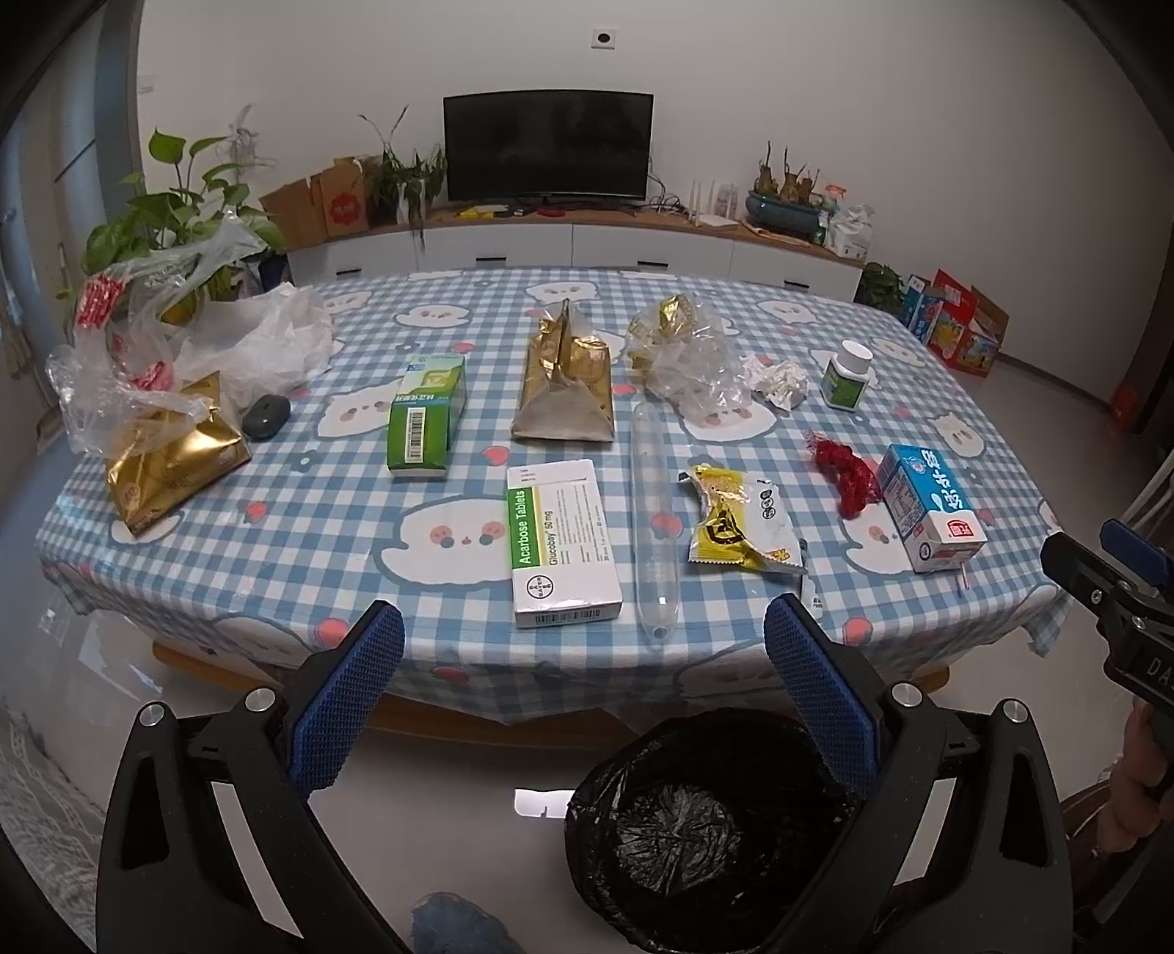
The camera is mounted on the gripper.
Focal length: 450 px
The actual distance between the gold bag at pixel (566, 386) and the bin at pixel (705, 830) is close to 0.631 meters.
The distance between the lens and the gold bag at pixel (566, 386) is 0.320 meters.
For the small pill bottle at pixel (848, 375) versus the yellow snack wrapper at pixel (738, 525), closer to the camera is the yellow snack wrapper.
The camera depth at the white tablet box at pixel (562, 540) is 0.274 meters.
The Euclidean distance from the table at pixel (221, 529) to the white tablet box at pixel (562, 540) measures 0.288 meters.
The straight-line distance between the green box at pixel (430, 412) and the yellow snack wrapper at pixel (738, 525) is 0.242 meters.
